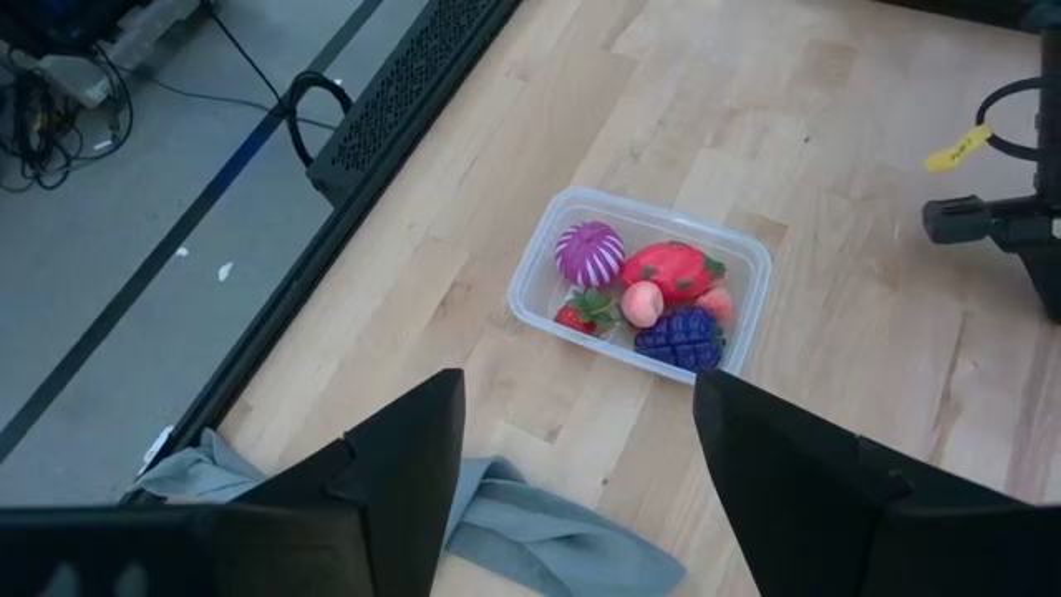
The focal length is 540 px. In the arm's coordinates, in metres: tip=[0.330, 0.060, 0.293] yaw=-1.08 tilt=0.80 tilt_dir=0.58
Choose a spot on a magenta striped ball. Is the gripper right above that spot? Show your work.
Magenta striped ball: at (591, 256)
Going straight down, the gripper lands at: (590, 512)
Error right in the picture ~ 0.008 m
Error up in the picture ~ 0.183 m
Picture right, in the arm's axes = (cos(yaw), sin(yaw)) = (cos(-1.08), sin(-1.08)) = (0.471, -0.882)
Picture up, in the arm's axes = (-sin(yaw), cos(yaw)) = (0.882, 0.471)
Move = error right * picture right + error up * picture up = 0.008 * (0.471, -0.882) + 0.183 * (0.882, 0.471) = (0.165, 0.079) m
Target = tip + move = (0.330, 0.060) + (0.165, 0.079) = (0.495, 0.139) m
Distance to move = sqrt(0.165**2 + 0.079**2) = 0.183 m
Lined up (within 0.02 m)? 0.183 >= 0.02, so no
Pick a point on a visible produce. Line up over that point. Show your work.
Visible produce: at (668, 264)
Going straight down, the gripper lands at: (590, 512)
Error right in the picture ~ 0.064 m
Error up in the picture ~ 0.167 m
Picture right, in the arm's axes = (cos(yaw), sin(yaw)) = (cos(-1.08), sin(-1.08)) = (0.471, -0.882)
Picture up, in the arm's axes = (-sin(yaw), cos(yaw)) = (0.882, 0.471)
Move = error right * picture right + error up * picture up = 0.064 * (0.471, -0.882) + 0.167 * (0.882, 0.471) = (0.177, 0.022) m
Target = tip + move = (0.330, 0.060) + (0.177, 0.022) = (0.507, 0.082) m
Distance to move = sqrt(0.177**2 + 0.022**2) = 0.178 m
Lined up to begin with (within 0.02 m)? 0.178 >= 0.02, so no
